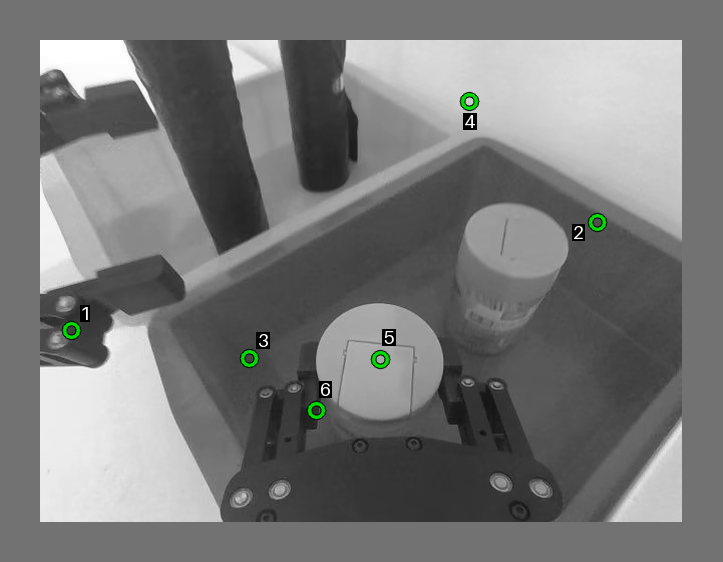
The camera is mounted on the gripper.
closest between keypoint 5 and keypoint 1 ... keypoint 1
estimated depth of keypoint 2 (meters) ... 0.223
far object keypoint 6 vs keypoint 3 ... keypoint 3
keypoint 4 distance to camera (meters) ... 0.310
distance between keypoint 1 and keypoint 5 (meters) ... 0.092
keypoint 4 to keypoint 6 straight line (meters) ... 0.276
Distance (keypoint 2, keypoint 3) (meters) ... 0.218
